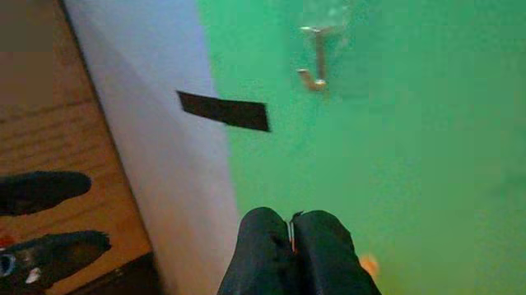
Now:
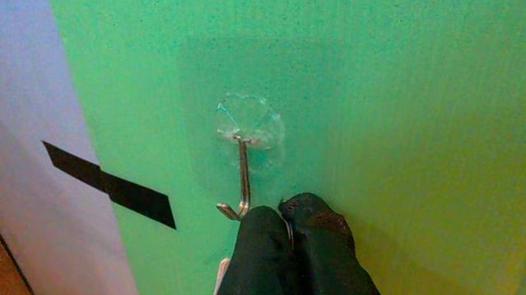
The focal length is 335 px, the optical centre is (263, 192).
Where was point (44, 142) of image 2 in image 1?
[177, 92]
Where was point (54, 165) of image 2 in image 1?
[183, 110]
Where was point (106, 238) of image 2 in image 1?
[216, 164]
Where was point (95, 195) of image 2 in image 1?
[211, 127]
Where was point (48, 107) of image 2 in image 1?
[184, 59]
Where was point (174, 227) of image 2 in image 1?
[268, 130]
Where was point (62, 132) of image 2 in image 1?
[191, 78]
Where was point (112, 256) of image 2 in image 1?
[219, 181]
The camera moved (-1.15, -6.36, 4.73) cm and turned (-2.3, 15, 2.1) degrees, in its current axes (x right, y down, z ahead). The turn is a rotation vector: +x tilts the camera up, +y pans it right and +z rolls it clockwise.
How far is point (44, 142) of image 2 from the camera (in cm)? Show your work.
Same point in image 1: (177, 92)
Lens distortion: small
Without the rotation = (177, 92) rotated by (2.3, -15, -2.1) degrees = (68, 70)
Disparity in y = 70 - 142 = -72 px
Pixels from centre = 70 - 192 = -122 px
Depth = (focal length · move down - pixels from centre · move ahead) / disparity = (335 · (-6.36) - (-122) · 4.73) / (-72) = (-2130.6 - (-577.06)) / (-72) = -1553.54 / (-72) = 21.6 cm
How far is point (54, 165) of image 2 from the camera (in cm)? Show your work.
Same point in image 1: (183, 110)
Lens distortion: small
Without the rotation = (183, 110) rotated by (2.3, -15, -2.1) degrees = (76, 91)
Disparity in y = 91 - 165 = -74 px
Pixels from centre = 91 - 192 = -101 px
Depth = (focal length · move down - pixels from centre · move ahead) / disparity = (335 · (-6.36) - (-101) · 4.73) / (-74) = (-2130.6 - (-477.73)) / (-74) = -1652.87 / (-74) = 22.3 cm
